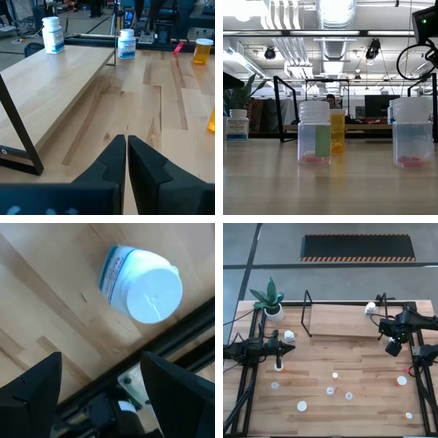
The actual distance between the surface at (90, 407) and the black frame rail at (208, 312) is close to 0.19 meters.
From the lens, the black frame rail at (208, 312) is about 0.26 meters away.
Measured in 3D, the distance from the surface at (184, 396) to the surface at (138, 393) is 0.20 meters.
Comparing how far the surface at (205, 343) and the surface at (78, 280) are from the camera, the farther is the surface at (205, 343).
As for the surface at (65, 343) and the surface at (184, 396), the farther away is the surface at (65, 343).
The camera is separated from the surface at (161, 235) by 0.22 meters.
